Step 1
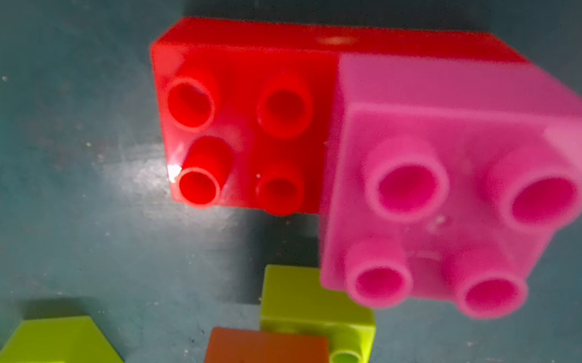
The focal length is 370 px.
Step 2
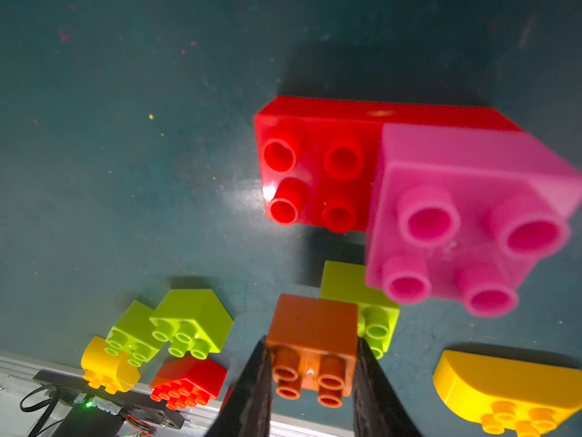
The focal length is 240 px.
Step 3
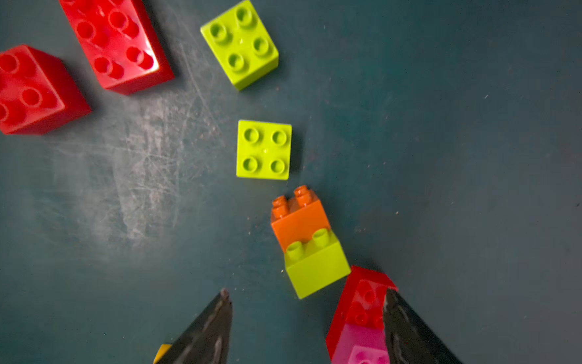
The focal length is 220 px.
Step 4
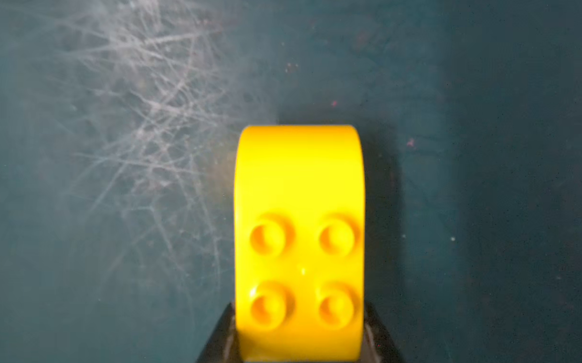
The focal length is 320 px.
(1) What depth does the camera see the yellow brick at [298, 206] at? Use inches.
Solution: 3.2 inches
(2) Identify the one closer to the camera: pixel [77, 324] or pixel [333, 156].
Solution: Pixel [333, 156]
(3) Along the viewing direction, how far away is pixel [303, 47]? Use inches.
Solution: 4.3 inches
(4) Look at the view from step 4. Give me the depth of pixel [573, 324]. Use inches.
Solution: 4.7 inches
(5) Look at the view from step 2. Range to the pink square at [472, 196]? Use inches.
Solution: 1.6 inches
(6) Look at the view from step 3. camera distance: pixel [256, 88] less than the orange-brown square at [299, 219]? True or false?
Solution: False
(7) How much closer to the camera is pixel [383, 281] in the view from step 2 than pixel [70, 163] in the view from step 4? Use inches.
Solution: 2.5 inches
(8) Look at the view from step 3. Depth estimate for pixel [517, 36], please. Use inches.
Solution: 6.8 inches
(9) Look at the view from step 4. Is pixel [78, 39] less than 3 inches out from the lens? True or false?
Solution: False
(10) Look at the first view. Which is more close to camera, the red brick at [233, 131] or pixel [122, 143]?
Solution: The red brick at [233, 131]
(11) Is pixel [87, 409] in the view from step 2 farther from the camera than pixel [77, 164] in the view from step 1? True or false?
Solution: True
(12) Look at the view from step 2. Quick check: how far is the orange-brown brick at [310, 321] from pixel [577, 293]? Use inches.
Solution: 4.2 inches
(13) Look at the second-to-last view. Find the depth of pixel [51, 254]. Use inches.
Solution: 6.0 inches
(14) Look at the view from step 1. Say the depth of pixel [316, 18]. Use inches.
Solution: 3.1 inches
